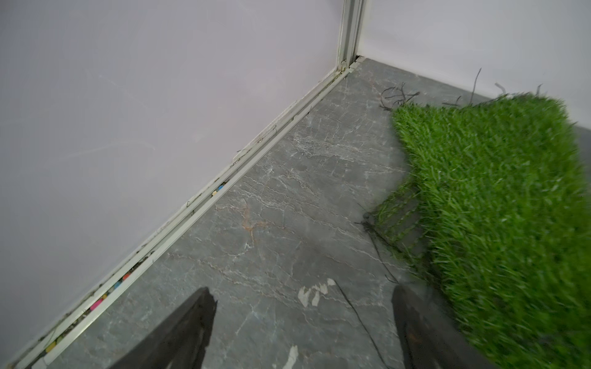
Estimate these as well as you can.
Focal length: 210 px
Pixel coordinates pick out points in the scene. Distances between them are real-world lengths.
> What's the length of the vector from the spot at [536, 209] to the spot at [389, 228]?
13.1 centimeters
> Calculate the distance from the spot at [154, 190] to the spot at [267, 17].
26.4 centimeters
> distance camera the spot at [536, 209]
19.3 centimeters
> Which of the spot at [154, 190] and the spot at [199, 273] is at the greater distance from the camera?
The spot at [154, 190]
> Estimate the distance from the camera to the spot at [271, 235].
23.2 centimeters
